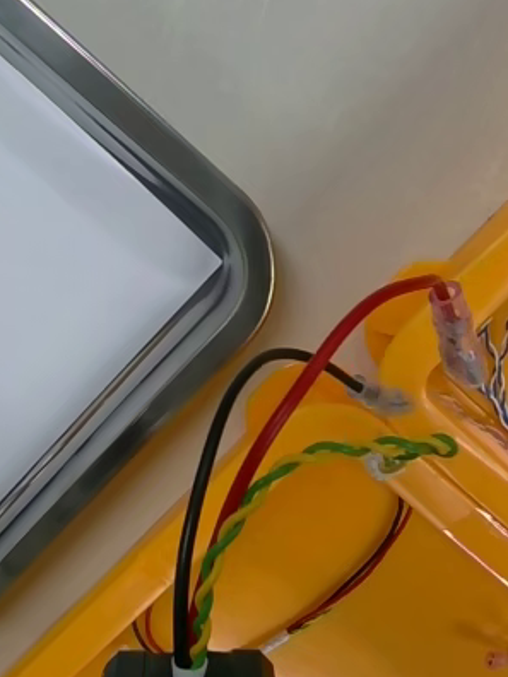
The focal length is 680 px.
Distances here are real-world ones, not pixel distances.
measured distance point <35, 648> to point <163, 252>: 16.0 centimetres
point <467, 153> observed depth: 25.8 centimetres
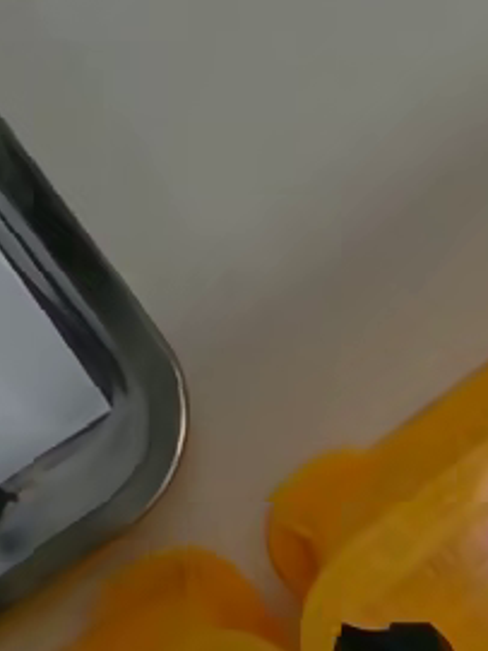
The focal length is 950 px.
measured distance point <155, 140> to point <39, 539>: 12.0 centimetres
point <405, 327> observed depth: 31.1 centimetres
